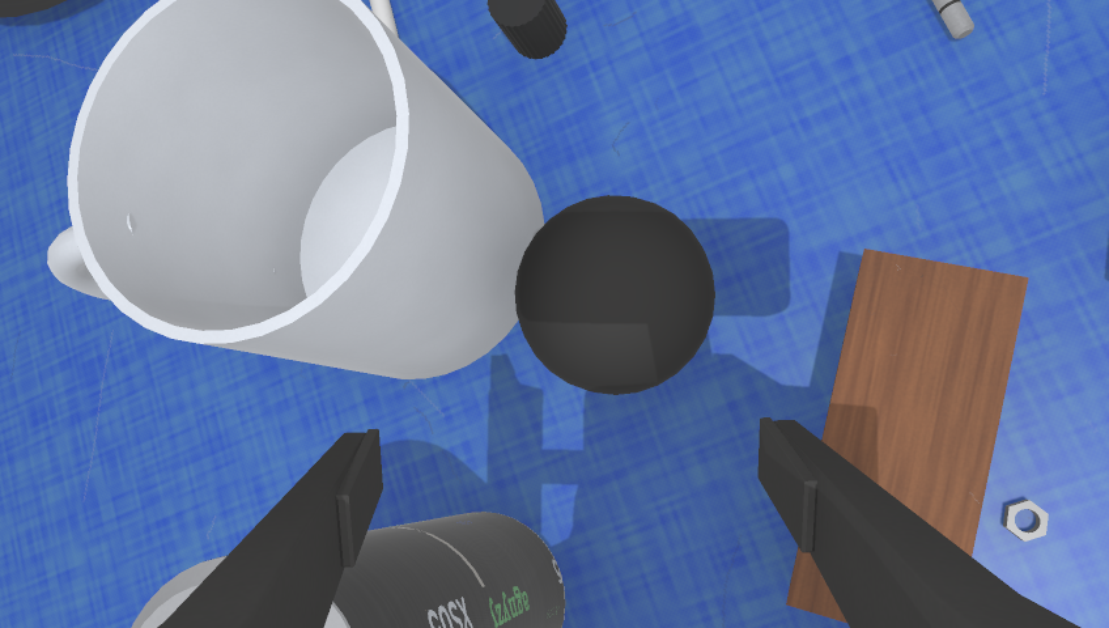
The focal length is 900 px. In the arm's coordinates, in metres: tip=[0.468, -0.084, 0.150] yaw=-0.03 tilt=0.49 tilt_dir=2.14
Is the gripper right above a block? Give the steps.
Block: pixel (920, 394)
Spot straight below the gripper: (685, 452)
Error right in the picture ≈ 0.065 m
Error up in the picture ≈ 0.012 m
Picture right, in the arm's axes = (cos(yaw), sin(yaw)) = (cos(-0.03), sin(-0.03)) = (1.000, -0.030)
Picture up, in the arm's axes = (-sin(yaw), cos(yaw)) = (0.030, 1.000)
Move = error right × picture right + error up × picture up = 0.065 × (1.000, -0.030) + 0.012 × (0.030, 1.000) = (0.065, 0.010) m
Goal = tip + move = (0.468, -0.084) + (0.065, 0.010) = (0.533, -0.074) m
Length of the move = √(0.065² + 0.010²) = 0.066 m
Lined up (within 0.02 m)? 0.066 ≥ 0.02, so no
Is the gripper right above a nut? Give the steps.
Nut: pixel (1037, 513)
Spot straight below the gripper: (685, 452)
Error right in the picture ≈ 0.094 m
Error up in the picture ≈ -0.019 m
Picture right, in the arm's axes = (cos(yaw), sin(yaw)) = (cos(-0.03), sin(-0.03)) = (1.000, -0.030)
Picture up, in the arm's axes = (-sin(yaw), cos(yaw)) = (0.030, 1.000)
Move = error right × picture right + error up × picture up = 0.094 × (1.000, -0.030) + (-0.019) × (0.030, 1.000) = (0.093, -0.022) m
Goal = tip + move = (0.468, -0.084) + (0.093, -0.022) = (0.561, -0.106) m
Length of the move = √(0.093² + (-0.022)²) = 0.096 m
Lined up (within 0.02 m)? 0.096 ≥ 0.02, so no
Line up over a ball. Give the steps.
Ball: pixel (615, 295)
Spot straight below the gripper: (685, 452)
Error right in the picture ≈ -0.008 m
Error up in the picture ≈ 0.040 m
Picture right, in the arm's axes = (cos(yaw), sin(yaw)) = (cos(-0.03), sin(-0.03)) = (1.000, -0.030)
Picture up, in the arm's axes = (-sin(yaw), cos(yaw)) = (0.030, 1.000)
Move = error right × picture right + error up × picture up = -0.008 × (1.000, -0.030) + 0.040 × (0.030, 1.000) = (-0.007, 0.040) m
Goal = tip + move = (0.468, -0.084) + (-0.007, 0.040) = (0.461, -0.044) m
Length of the move = √((-0.007)² + 0.040²) = 0.041 m
Already lined up (within 0.02 m)? 0.041 ≥ 0.02, so no
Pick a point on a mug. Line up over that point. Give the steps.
Mug: pixel (284, 187)
Spot straight below the gripper: (685, 452)
Error right in the picture ≈ -0.127 m
Error up in the picture ≈ 0.092 m
Picture right, in the arm's axes = (cos(yaw), sin(yaw)) = (cos(-0.03), sin(-0.03)) = (1.000, -0.030)
Picture up, in the arm's axes = (-sin(yaw), cos(yaw)) = (0.030, 1.000)
Move = error right × picture right + error up × picture up = -0.127 × (1.000, -0.030) + 0.092 × (0.030, 1.000) = (-0.124, 0.096) m
Goal = tip + move = (0.468, -0.084) + (-0.124, 0.096) = (0.344, 0.012) m
Length of the move = √((-0.124)² + 0.096²) = 0.157 m
Already lined up (within 0.02 m)? 0.157 ≥ 0.02, so no
